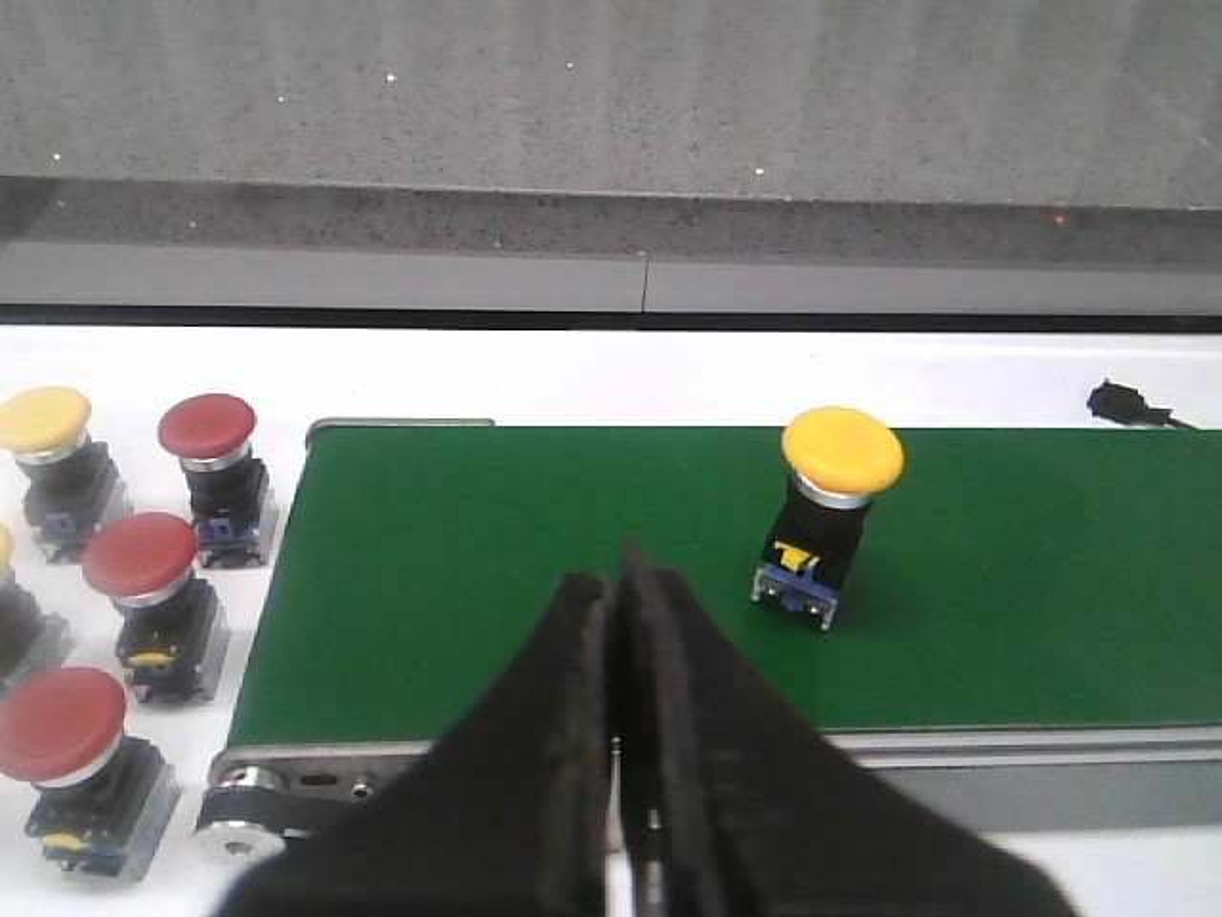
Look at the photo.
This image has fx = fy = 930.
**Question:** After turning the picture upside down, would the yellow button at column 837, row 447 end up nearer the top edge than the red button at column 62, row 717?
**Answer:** no

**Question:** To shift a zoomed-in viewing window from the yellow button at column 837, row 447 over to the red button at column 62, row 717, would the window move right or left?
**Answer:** left

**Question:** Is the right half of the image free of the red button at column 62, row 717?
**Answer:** yes

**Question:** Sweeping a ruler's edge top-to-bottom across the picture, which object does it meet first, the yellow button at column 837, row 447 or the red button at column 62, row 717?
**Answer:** the yellow button

